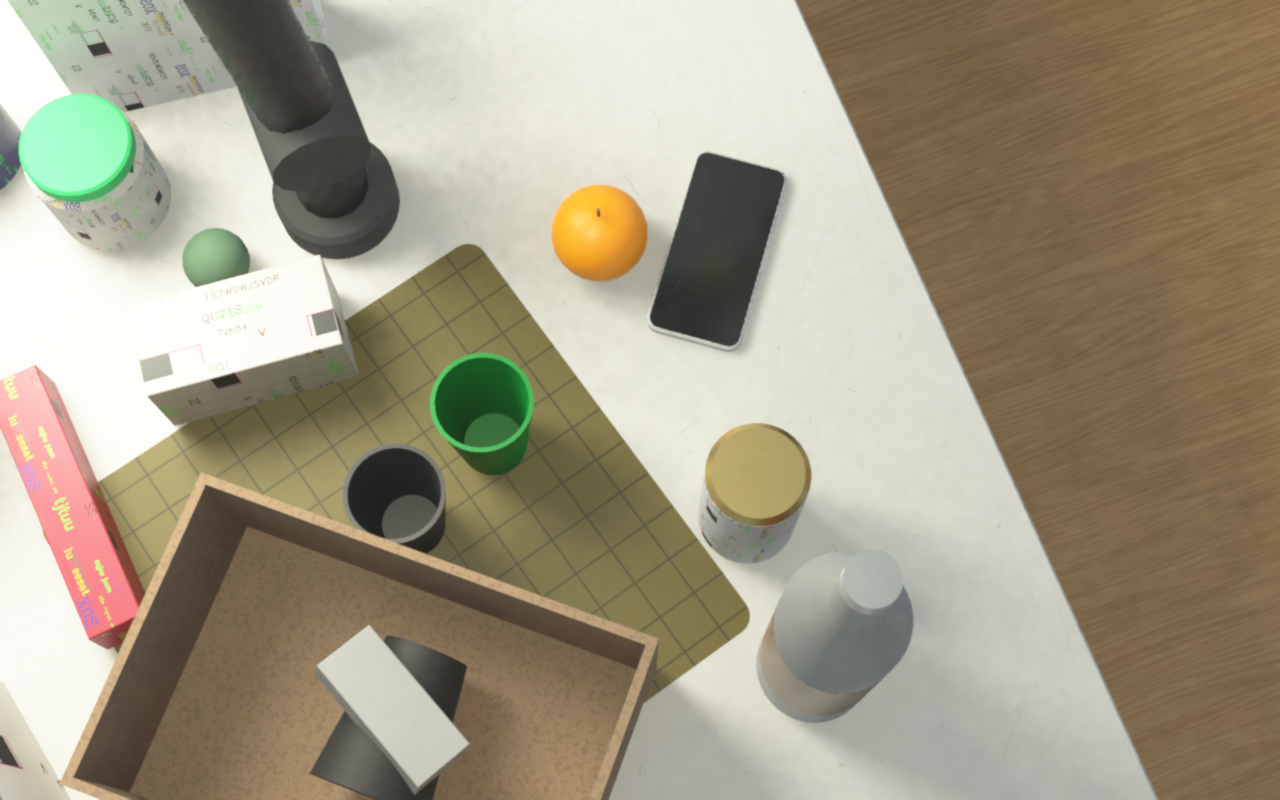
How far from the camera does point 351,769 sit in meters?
1.039

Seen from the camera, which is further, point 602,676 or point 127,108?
point 127,108

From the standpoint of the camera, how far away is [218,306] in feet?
3.722

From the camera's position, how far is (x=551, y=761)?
1.116 meters

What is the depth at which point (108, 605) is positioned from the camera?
1.105 m

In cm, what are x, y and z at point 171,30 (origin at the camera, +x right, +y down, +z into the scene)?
(-32.1, -25.3, 116.9)

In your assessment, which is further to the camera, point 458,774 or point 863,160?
point 863,160

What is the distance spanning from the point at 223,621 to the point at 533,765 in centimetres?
22.9

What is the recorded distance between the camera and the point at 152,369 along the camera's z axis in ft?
3.680

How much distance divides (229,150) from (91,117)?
12.1 centimetres

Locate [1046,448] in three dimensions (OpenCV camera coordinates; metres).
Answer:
(0.441, 0.053, 1.853)

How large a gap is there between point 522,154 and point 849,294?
0.849 feet

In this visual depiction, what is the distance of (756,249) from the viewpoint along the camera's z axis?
1216 millimetres

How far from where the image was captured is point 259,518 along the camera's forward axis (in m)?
1.104

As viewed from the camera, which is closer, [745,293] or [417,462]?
[417,462]

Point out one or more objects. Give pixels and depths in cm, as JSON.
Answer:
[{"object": "bottle", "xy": [834, 634], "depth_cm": 91.5}, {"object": "ball", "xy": [215, 257], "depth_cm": 117.3}]

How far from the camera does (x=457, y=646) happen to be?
1.138 meters

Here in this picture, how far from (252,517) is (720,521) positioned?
0.305 meters
